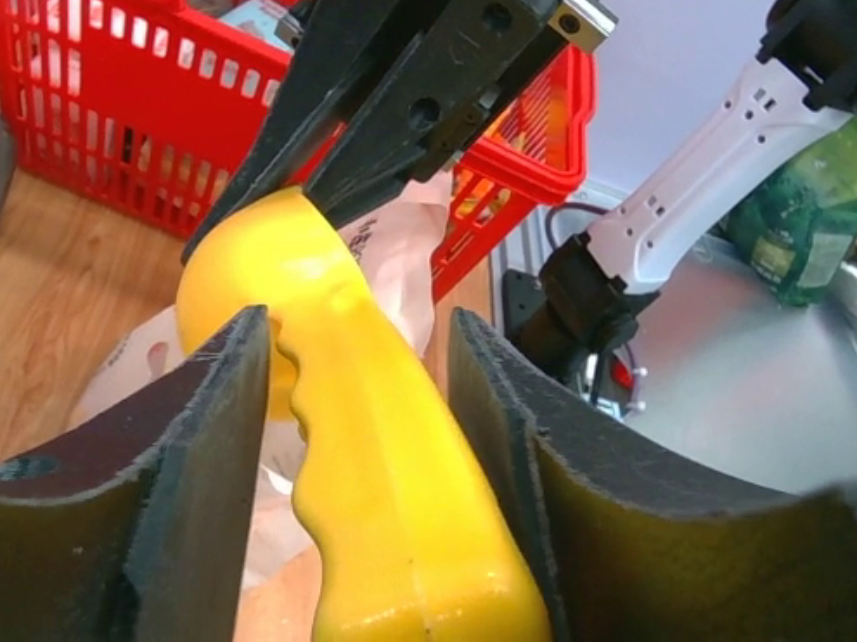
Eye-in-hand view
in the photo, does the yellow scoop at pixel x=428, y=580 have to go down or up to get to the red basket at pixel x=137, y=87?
up
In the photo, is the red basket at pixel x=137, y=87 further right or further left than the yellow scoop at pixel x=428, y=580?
left
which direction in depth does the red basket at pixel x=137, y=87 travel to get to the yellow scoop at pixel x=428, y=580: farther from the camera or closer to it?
closer
